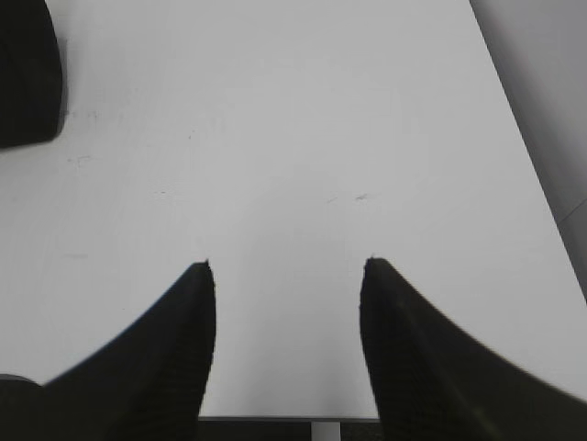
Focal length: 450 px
the bag at pixel <27, 77> range from camera:
38cm
point <439, 175> ↔ the bag at pixel <27, 77> distance:
37cm
point <439, 175> z distance from camera:
42cm
